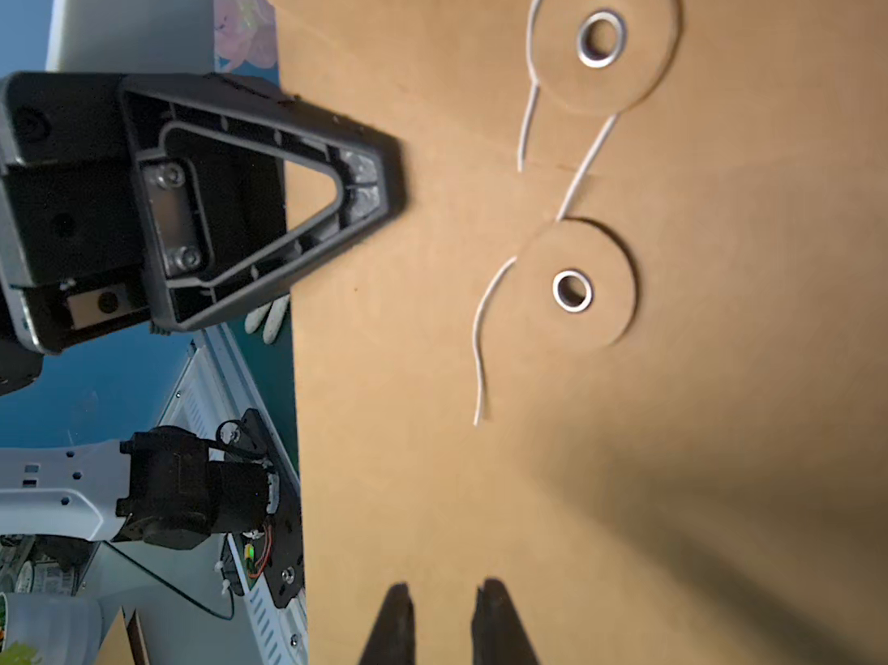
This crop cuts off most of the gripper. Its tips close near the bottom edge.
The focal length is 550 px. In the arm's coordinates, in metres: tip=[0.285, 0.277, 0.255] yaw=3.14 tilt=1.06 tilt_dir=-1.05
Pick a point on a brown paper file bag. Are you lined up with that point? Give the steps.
Brown paper file bag: pixel (835, 514)
Where the gripper would land if lowered vertically: (558, 606)
Gap right in the picture ~ 0.058 m
Gap up in the picture ~ 0.016 m
Picture right, in the arm's axes = (cos(yaw), sin(yaw)) = (cos(3.14), sin(3.14)) = (-1.000, 0.002)
Picture up, in the arm's axes = (-sin(yaw), cos(yaw)) = (-0.002, -1.000)
Move = gap right * picture right + gap up * picture up = 0.058 * (-1.000, 0.002) + 0.016 * (-0.002, -1.000) = (-0.058, -0.016) m
Target = tip + move = (0.285, 0.277) + (-0.058, -0.016) = (0.227, 0.261) m
Length of the move = sqrt((-0.058)**2 + (-0.016)**2) = 0.060 m
Lined up (within 0.02 m)? 0.060 >= 0.02, so no
